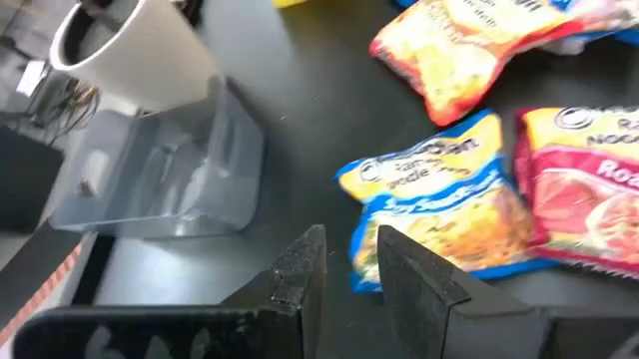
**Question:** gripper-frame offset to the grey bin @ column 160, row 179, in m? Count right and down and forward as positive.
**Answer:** -0.212, 0.078, 0.278

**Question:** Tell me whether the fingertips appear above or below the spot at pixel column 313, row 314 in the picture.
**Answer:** above

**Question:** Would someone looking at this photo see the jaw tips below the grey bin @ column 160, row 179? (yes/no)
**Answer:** yes

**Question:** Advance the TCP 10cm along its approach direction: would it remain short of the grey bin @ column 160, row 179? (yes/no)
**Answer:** yes

